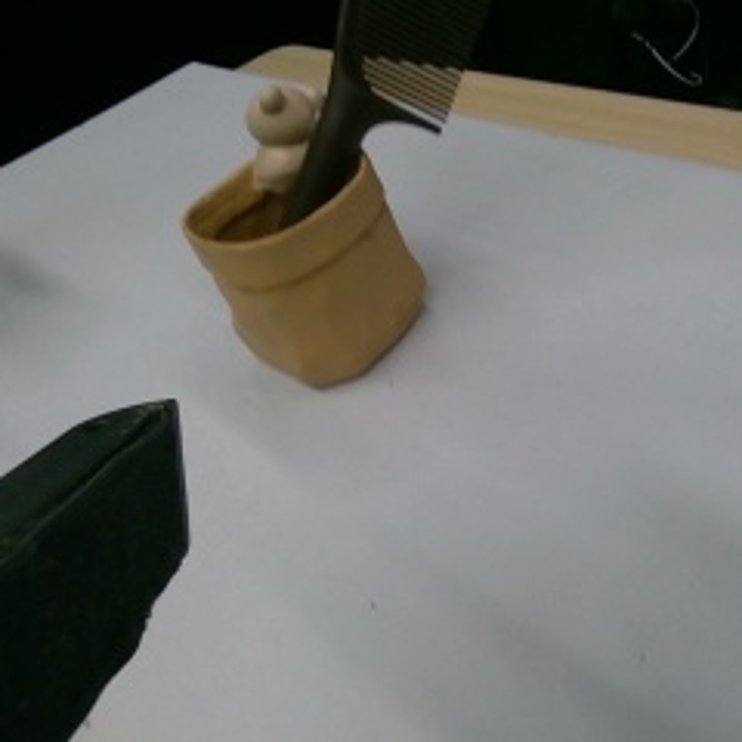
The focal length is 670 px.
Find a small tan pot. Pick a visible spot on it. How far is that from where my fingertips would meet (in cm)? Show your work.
Where the fingertips would meet: at (497, 410), depth ≈ 11.2 cm
Small tan pot: at (319, 282), depth ≈ 25.1 cm
Forward = object depth - fingertip depth = 25.1 - 11.2 = 13.9 cm
Right of the fingertips ≈ -5.5 cm
Down from the fingertips ≈ -3.9 cm
Straight-line distance = √(forward² + right² + down²) = √(13.9² + (-5.5)² + (-3.9)²) = 15.4 cm
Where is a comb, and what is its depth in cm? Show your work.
Position in the image: (406, 38)
Edge pixels: (326, 96), (439, 127)
Size in pixels = √((439 - 326)² + (127 - 96)²) = 117 px
Real size ≈ 4.4 cm
Depth = focal length · real size / size in pixels = 670 · 4.4 / 117 = 25.2 cm
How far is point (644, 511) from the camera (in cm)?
21.8
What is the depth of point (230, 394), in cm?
29.8
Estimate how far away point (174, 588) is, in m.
0.233
